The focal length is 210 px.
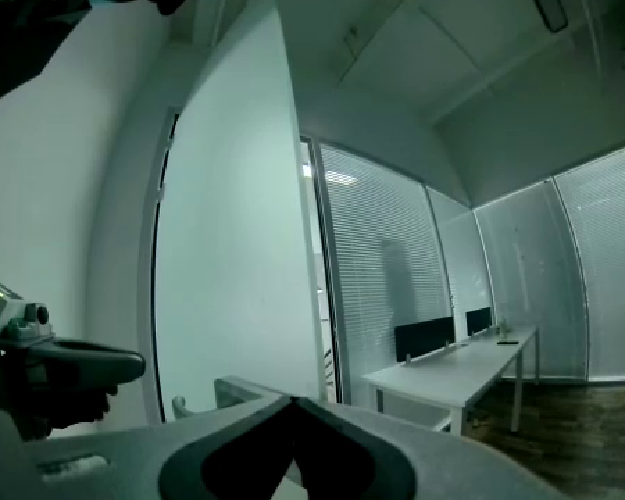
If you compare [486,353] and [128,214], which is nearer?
[128,214]

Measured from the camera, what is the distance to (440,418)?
1.18 metres

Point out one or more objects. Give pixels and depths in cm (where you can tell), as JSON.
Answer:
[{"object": "white desk", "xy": [463, 365], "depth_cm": 93.1}, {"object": "door", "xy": [227, 240]}]

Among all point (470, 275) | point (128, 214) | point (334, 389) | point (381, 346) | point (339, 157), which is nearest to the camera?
point (128, 214)

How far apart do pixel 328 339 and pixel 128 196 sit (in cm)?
122.9

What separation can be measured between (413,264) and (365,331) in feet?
2.34

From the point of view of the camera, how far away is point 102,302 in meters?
0.59

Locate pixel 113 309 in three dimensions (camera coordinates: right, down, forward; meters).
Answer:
(-0.798, 0.202, 0.609)

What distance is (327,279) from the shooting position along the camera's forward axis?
1143 mm

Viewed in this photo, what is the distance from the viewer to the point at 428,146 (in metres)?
2.41

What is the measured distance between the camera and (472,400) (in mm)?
569

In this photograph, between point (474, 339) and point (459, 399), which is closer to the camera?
point (459, 399)

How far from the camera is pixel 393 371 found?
105.9 centimetres

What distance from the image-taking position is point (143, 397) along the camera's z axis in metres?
0.54

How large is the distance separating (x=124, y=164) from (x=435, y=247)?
229.0 cm

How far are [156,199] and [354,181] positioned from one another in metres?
1.25

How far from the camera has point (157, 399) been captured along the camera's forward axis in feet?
1.87

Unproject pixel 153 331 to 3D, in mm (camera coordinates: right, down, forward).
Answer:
(-643, 306, 666)
